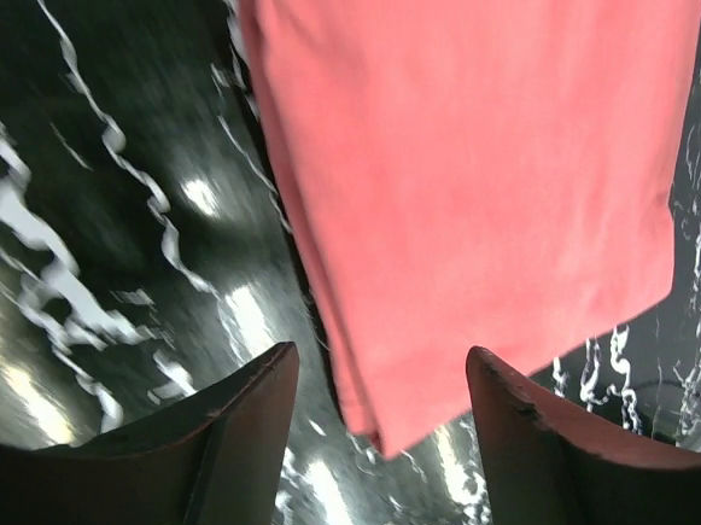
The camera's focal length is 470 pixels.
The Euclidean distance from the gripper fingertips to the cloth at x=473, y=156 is 0.10 meters.
